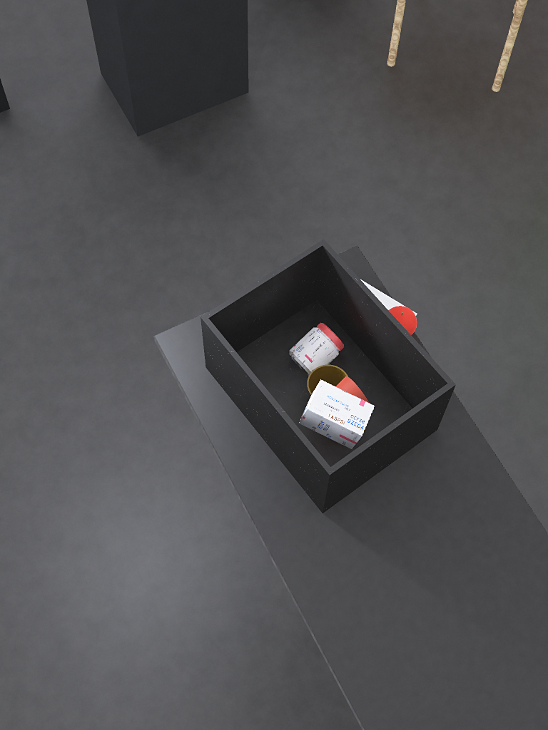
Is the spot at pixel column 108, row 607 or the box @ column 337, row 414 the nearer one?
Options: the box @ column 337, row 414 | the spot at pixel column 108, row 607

the box @ column 337, row 414

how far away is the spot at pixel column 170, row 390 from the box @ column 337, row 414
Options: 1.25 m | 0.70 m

1.25 m

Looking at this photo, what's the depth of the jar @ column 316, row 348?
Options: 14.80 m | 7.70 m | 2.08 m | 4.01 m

2.08 m

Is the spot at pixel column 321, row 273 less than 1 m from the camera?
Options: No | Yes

No

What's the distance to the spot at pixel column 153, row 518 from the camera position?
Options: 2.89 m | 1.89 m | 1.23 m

2.89 m

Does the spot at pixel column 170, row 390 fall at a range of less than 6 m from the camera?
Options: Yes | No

Yes

